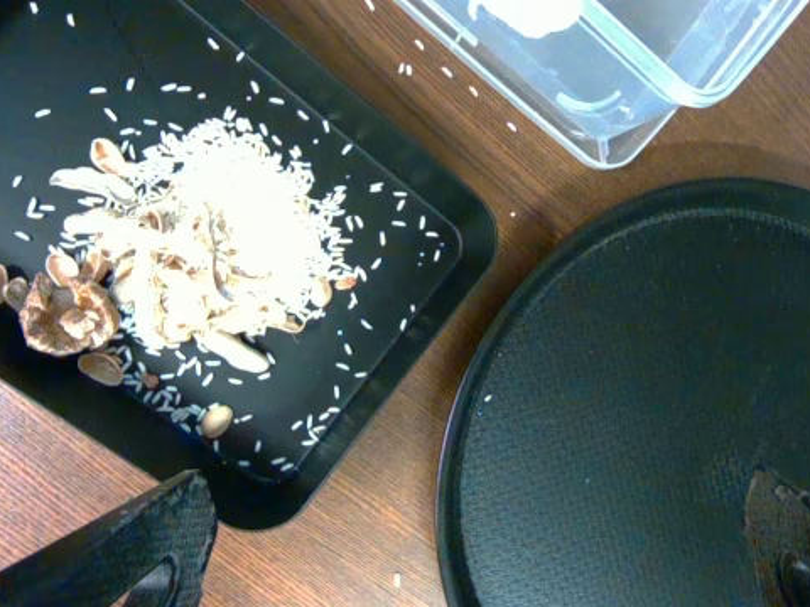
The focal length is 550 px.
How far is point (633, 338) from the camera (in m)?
0.324
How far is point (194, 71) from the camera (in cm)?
27.3
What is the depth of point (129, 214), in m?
0.265
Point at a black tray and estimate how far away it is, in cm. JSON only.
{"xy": [27, 61], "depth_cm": 25.7}
